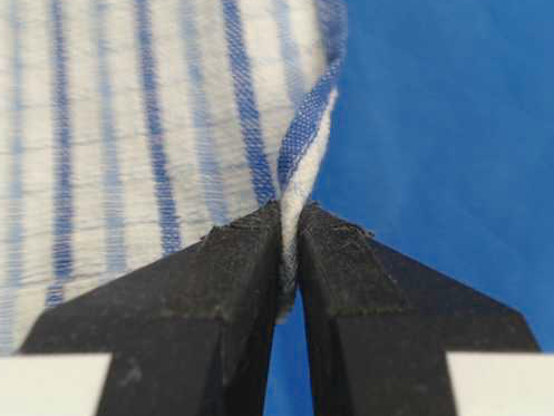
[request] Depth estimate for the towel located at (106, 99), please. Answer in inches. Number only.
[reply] 8.1
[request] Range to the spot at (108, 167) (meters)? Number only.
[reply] 0.200
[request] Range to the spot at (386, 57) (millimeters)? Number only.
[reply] 215
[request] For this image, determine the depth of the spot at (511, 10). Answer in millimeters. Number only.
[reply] 222
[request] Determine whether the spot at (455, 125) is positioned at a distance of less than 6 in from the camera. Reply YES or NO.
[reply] NO
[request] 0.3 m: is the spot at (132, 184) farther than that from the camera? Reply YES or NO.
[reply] NO
